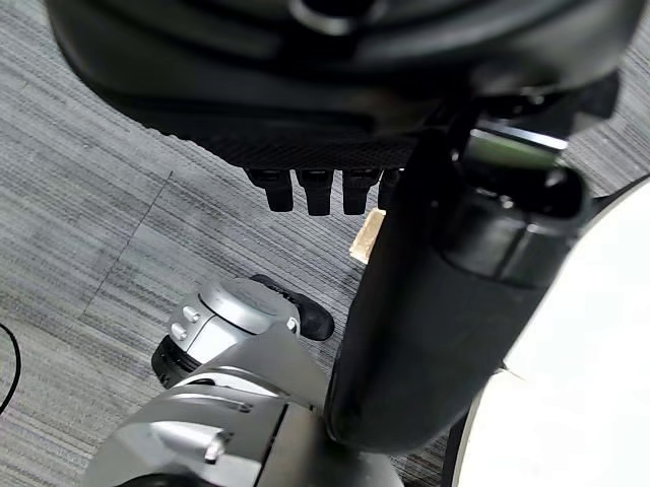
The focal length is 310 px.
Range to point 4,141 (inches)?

21.9 in or so.

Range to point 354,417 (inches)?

3.0 in or so.

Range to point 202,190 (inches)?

23.8 in or so.

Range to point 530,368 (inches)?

11.9 in or so.

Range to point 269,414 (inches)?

4.4 in or so.

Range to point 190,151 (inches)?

23.7 in or so.

